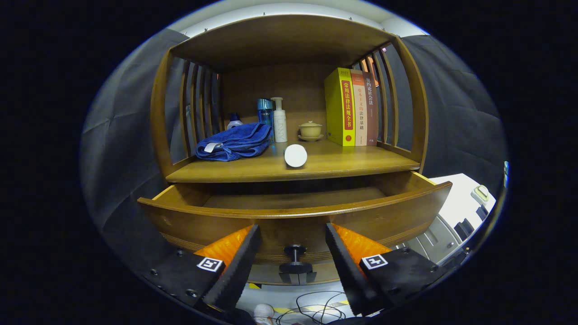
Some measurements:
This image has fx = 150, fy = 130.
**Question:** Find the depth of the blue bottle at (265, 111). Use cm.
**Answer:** It's 46.8 centimetres away.

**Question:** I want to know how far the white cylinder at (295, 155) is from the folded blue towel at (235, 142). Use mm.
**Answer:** 175 millimetres

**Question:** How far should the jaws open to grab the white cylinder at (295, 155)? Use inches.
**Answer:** Just about 1.5 inches.

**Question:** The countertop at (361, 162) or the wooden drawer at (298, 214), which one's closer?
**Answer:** I'd say the wooden drawer.

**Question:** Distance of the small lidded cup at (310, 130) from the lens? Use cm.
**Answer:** The depth is 48.4 centimetres.

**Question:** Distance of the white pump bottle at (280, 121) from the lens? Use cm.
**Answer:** 50.5 centimetres.

